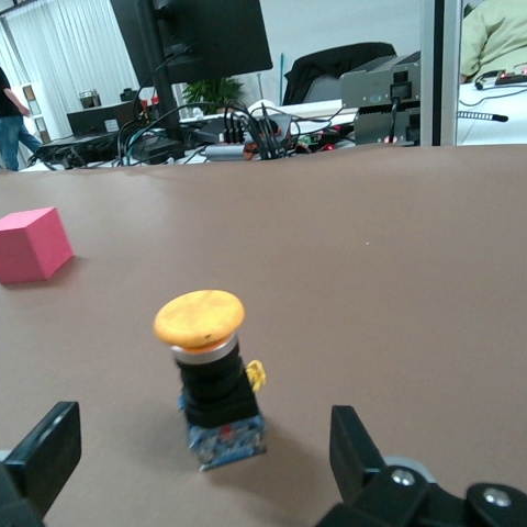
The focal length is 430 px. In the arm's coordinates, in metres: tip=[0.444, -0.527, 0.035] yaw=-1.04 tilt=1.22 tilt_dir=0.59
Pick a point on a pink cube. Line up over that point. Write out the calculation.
Pink cube: at (25, 244)
Where the gripper would land: (227, 499)
Offset right in the image ≈ -0.194 m
Offset up in the image ≈ 0.267 m
Image right, in the arm's axes = (cos(yaw), sin(yaw)) = (cos(-1.04), sin(-1.04)) = (0.506, -0.862)
Image up, in the arm's axes = (-sin(yaw), cos(yaw)) = (0.862, 0.506)
Move = offset right × image right + offset up × image up = -0.194 × (0.506, -0.862) + 0.267 × (0.862, 0.506) = (0.132, 0.302) m
New position = tip + move = (0.444, -0.527) + (0.132, 0.302) = (0.576, -0.225) m
Length of the move = √(0.132² + 0.302²) = 0.330 m
Already lined up (within 0.02 m)? 0.330 ≥ 0.02, so no
